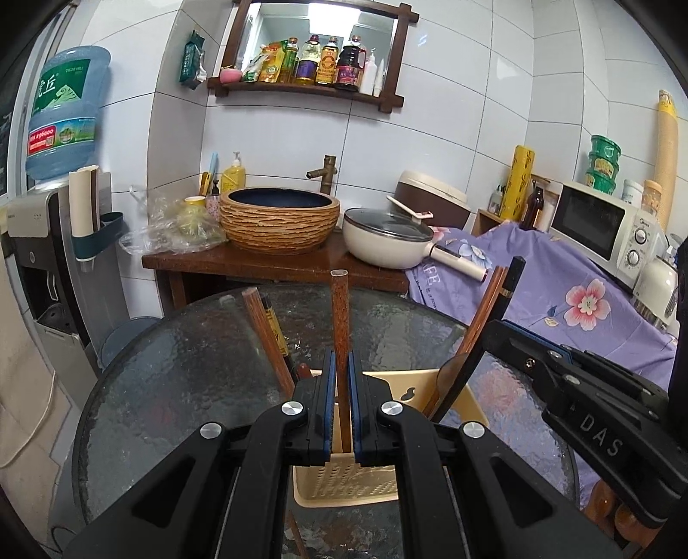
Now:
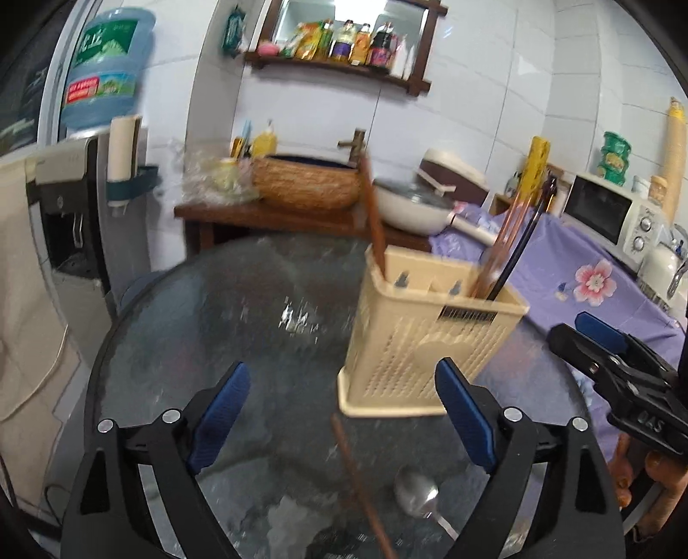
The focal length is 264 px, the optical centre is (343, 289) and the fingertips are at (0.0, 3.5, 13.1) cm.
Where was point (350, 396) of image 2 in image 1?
[304, 496]
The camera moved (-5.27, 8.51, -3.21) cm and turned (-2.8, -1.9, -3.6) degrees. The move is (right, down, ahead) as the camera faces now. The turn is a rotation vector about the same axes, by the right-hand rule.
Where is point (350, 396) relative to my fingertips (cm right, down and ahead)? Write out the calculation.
In image 1: (304, 496)
Lens distortion: too large to triangulate
Estimated depth ≈ 24.1 cm
Right of the camera ≈ 0.7 cm
Down from the camera ≈ 10.4 cm
Offset = (right, down, depth) - fingertips = (0.7, 10.4, 24.1) - (0.0, 3.5, 13.1) = (0.7, 6.9, 11.0) cm
If I closed now, would that point be between the fingertips? no
